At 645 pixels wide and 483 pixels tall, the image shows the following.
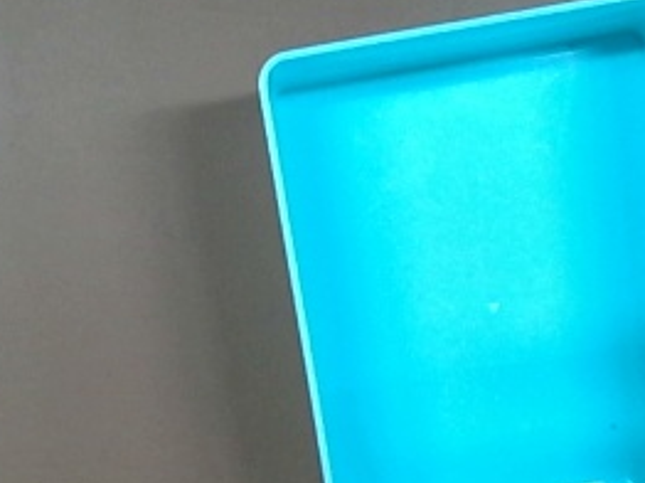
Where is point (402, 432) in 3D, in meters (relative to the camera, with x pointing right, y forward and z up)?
(0.049, 0.586, -0.118)

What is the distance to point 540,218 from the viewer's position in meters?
0.58

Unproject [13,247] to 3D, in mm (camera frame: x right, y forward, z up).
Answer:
(-184, 556, -4)

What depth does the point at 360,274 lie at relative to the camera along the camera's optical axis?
0.58m

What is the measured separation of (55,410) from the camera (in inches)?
22.22

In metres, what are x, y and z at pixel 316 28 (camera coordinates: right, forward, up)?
(-0.005, 0.565, 0.122)

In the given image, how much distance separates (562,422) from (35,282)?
33.3 centimetres

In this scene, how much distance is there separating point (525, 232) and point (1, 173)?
314 mm

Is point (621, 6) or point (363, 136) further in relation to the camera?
point (363, 136)

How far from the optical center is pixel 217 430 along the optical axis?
0.57 meters

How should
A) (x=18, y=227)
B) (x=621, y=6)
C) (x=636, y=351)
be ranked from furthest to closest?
(x=636, y=351)
(x=18, y=227)
(x=621, y=6)

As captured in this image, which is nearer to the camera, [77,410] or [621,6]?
[621,6]

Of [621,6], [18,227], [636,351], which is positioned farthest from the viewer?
[636,351]

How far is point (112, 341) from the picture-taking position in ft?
1.85

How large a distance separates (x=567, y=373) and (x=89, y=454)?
0.976 ft

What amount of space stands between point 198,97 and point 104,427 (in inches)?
8.12

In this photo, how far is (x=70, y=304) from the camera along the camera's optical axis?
561 millimetres

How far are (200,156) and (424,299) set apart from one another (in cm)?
15.9

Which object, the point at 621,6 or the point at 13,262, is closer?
the point at 621,6

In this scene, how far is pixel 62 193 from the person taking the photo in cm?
55.7

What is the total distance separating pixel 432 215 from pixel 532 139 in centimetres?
7.4

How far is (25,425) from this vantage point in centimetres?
56.3

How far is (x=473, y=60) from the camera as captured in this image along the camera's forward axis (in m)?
0.57
